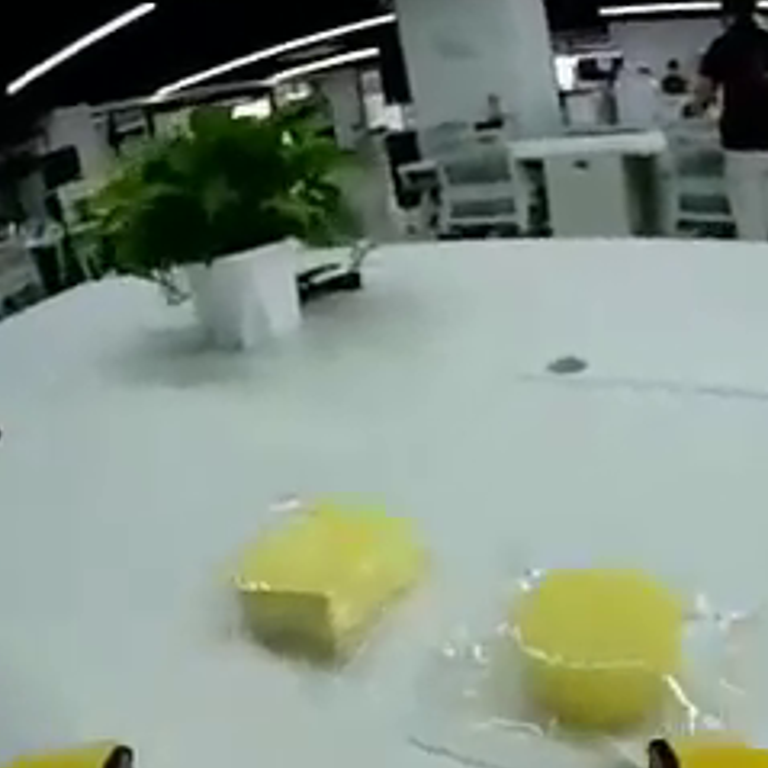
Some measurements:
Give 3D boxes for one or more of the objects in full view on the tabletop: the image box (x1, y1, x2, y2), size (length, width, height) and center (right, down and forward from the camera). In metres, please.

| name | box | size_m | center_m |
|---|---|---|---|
| yellow square sponge | [514, 569, 681, 733] | [0.075, 0.063, 0.039] | [0.098, 0.124, 0.283] |

